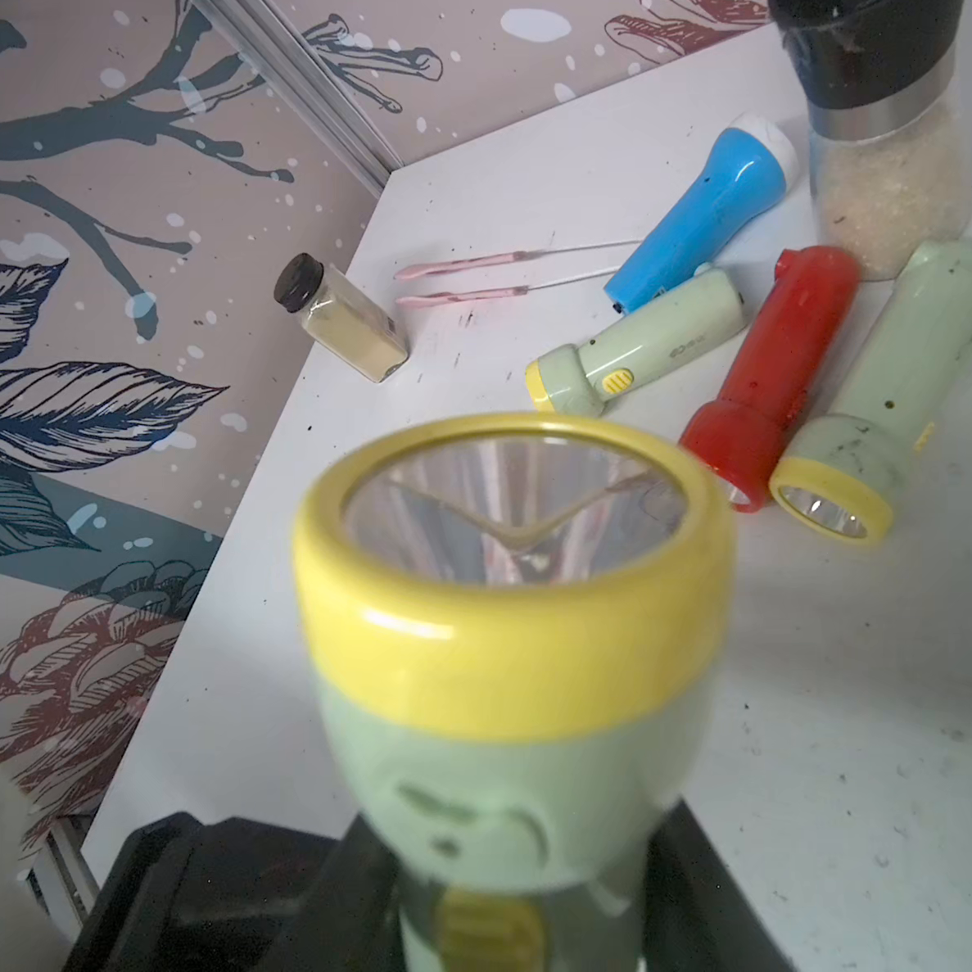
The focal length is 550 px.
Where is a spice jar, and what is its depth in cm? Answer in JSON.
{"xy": [345, 322], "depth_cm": 43.6}
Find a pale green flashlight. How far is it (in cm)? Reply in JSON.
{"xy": [837, 482], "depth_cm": 20.6}
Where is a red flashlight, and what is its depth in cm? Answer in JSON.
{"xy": [734, 434], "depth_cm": 24.1}
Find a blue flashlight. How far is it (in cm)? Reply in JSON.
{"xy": [744, 182], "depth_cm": 29.9}
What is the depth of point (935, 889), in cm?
18.3
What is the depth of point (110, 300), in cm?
51.0
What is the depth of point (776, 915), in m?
0.203
